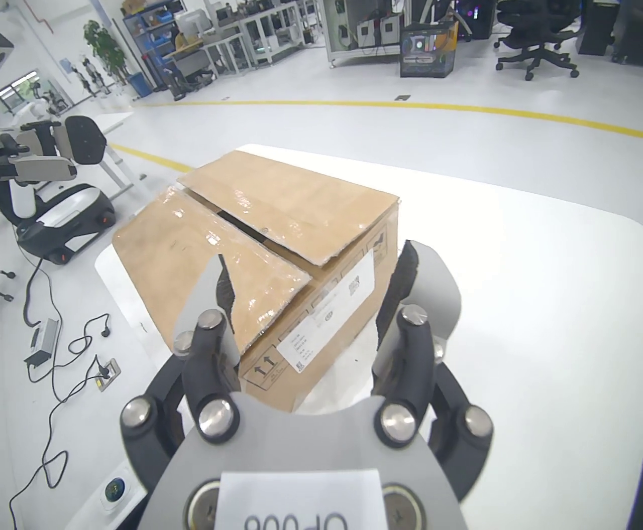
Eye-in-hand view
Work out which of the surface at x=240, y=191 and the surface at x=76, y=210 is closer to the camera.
surface at x=240, y=191
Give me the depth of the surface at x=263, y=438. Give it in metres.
0.05
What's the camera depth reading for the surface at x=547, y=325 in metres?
0.27
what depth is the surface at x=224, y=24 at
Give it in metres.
3.83
